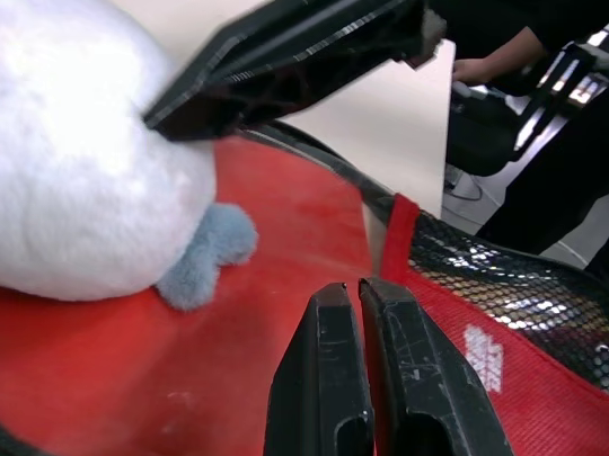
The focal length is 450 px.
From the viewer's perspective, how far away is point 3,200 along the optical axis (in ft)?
0.31

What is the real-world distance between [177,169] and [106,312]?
0.160 ft

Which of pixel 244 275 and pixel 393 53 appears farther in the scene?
pixel 244 275

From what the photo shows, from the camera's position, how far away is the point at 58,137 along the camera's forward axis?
0.323 feet

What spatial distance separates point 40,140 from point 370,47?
0.08 metres

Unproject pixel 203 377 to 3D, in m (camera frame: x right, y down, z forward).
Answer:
(-0.029, 0.044, 0.127)

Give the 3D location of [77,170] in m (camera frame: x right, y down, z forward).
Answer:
(-0.051, -0.013, 0.100)

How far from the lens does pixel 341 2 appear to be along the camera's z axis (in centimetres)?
10.8

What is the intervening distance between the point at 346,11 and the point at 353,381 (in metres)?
0.09

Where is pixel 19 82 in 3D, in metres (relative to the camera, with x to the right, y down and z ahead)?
(-0.061, -0.031, 0.096)

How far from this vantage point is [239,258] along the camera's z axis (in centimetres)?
15.2

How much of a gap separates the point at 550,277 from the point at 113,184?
0.612ft

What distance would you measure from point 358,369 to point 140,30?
10.8cm

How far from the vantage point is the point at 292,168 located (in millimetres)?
210

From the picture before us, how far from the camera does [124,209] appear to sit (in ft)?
0.35

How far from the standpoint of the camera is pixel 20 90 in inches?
3.79

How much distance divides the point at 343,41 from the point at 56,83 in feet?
0.22

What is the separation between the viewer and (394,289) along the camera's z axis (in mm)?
86

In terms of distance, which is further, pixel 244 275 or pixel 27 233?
pixel 244 275

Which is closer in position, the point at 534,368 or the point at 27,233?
the point at 27,233

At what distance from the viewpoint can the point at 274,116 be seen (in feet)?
0.40
